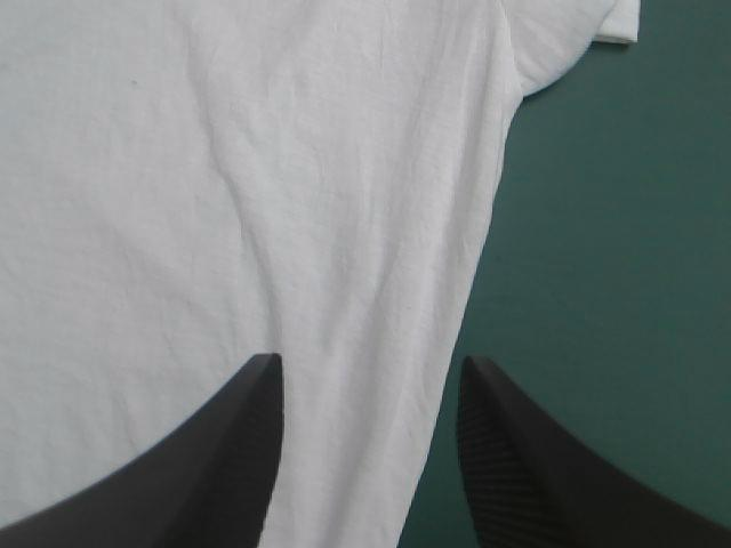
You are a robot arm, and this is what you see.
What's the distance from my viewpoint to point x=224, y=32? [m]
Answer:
0.284 m
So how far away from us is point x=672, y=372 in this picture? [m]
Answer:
0.269 m
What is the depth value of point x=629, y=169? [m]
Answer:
0.278 m
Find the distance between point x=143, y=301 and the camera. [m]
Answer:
0.277 m
